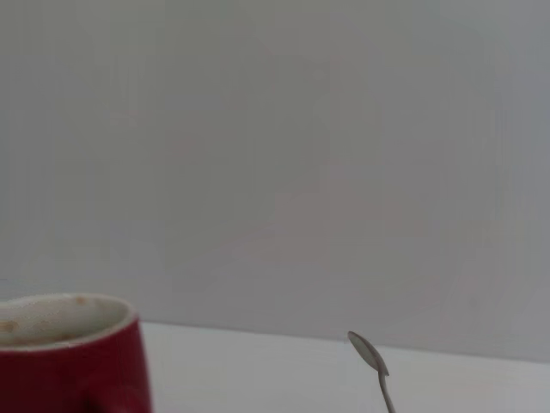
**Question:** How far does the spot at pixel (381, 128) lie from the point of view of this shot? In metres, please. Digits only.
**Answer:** 0.422

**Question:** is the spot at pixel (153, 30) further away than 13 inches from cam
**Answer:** yes

